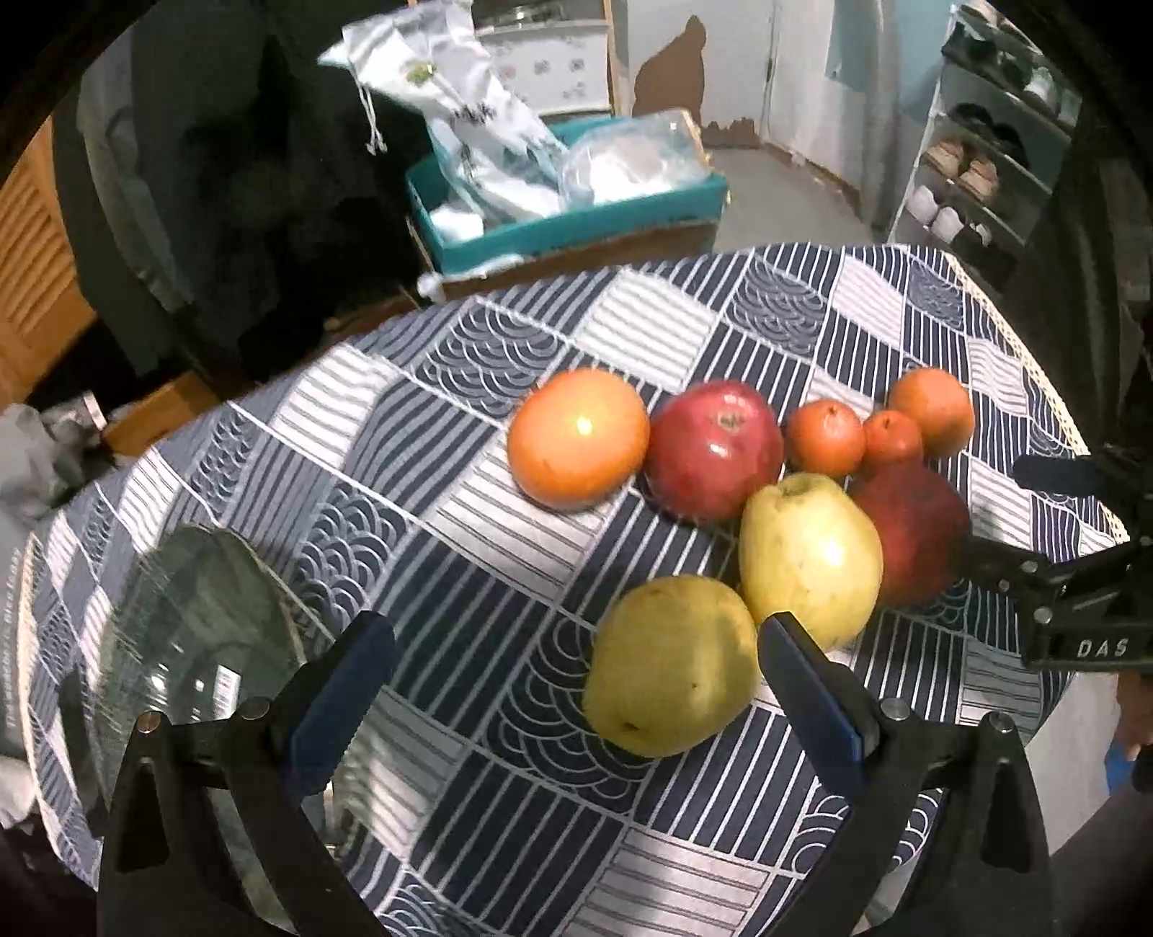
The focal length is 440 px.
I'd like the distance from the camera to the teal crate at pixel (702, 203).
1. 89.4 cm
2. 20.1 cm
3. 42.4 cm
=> 3
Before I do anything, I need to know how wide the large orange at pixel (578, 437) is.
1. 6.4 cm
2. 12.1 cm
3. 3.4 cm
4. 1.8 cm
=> 1
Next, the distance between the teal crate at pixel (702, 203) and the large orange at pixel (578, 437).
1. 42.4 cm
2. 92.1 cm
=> 1
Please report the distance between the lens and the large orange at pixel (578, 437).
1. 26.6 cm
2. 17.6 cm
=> 2
